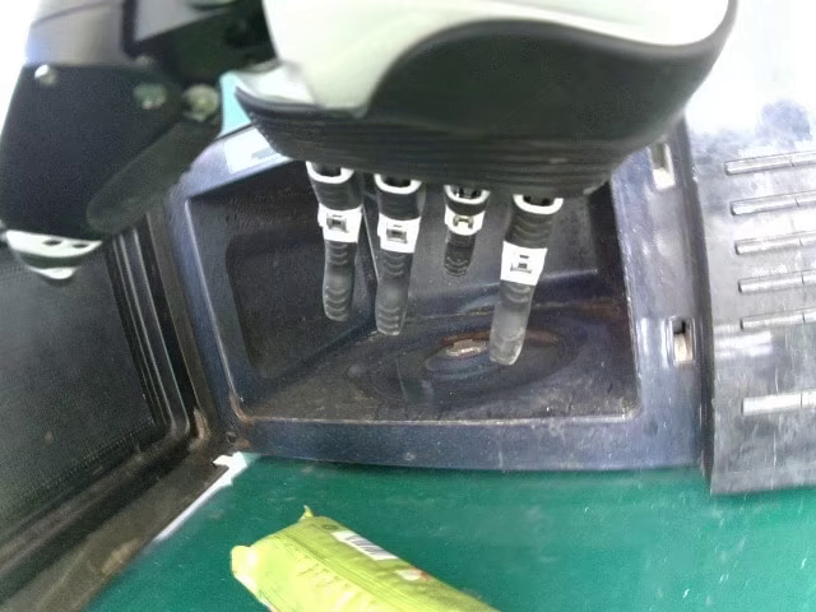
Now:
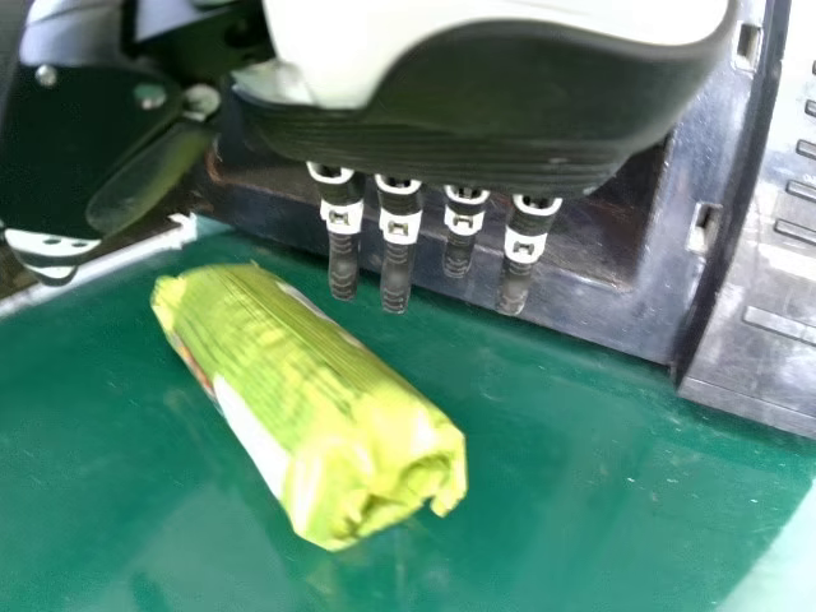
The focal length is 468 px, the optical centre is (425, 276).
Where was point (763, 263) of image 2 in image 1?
[742, 358]
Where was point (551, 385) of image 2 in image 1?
[597, 526]
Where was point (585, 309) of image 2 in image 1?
[606, 443]
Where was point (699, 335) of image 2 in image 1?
[712, 433]
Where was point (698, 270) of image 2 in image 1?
[690, 378]
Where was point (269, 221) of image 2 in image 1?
[304, 445]
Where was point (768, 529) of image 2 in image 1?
out of view
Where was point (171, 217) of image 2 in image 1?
[216, 462]
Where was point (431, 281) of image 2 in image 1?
[464, 462]
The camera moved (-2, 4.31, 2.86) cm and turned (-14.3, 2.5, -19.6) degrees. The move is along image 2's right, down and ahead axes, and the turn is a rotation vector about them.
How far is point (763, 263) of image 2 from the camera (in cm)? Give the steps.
In image 1: (742, 358)
Lens distortion: too large to triangulate
Depth by eye ≈ 16.8 cm
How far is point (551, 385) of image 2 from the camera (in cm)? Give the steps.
In image 1: (597, 526)
Lens distortion: too large to triangulate
Depth by eye ≈ 21.6 cm
